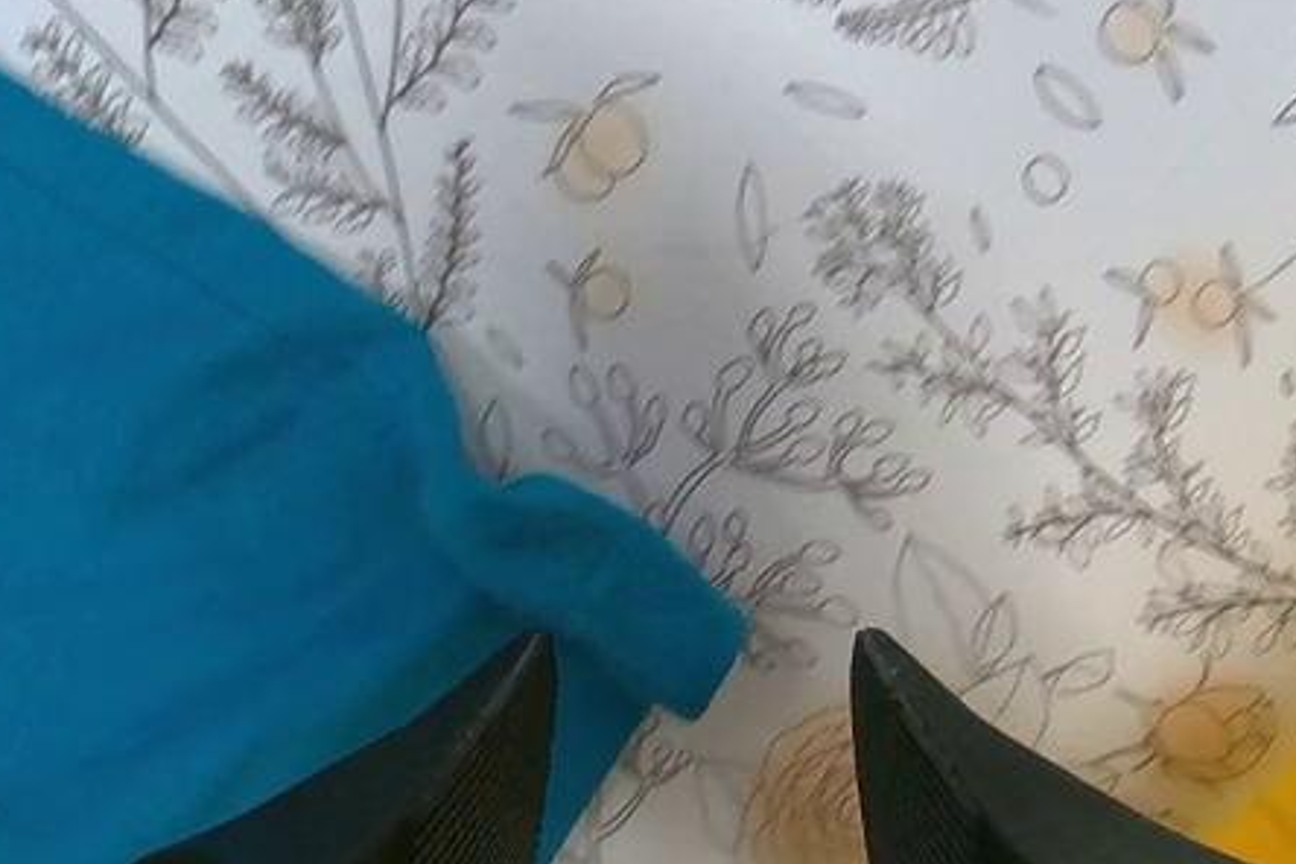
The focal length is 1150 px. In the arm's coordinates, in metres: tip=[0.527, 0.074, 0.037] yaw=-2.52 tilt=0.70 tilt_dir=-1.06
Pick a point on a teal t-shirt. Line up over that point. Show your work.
Teal t-shirt: pixel (141, 535)
Where the gripper would land: (692, 624)
Offset right in the image ≈ -0.077 m
Offset up in the image ≈ 0.013 m
Image right, in the arm's axes = (cos(yaw), sin(yaw)) = (cos(-2.52), sin(-2.52)) = (-0.813, -0.582)
Image up, in the arm's axes = (-sin(yaw), cos(yaw)) = (0.582, -0.813)
Move = offset right × image right + offset up × image up = -0.077 × (-0.813, -0.582) + 0.013 × (0.582, -0.813) = (0.070, 0.034) m
New position = tip + move = (0.527, 0.074) + (0.070, 0.034) = (0.597, 0.108) m
Distance to move = √(0.070² + 0.034²) = 0.078 m
Already lined up (within 0.02 m)? 0.078 ≥ 0.02, so no
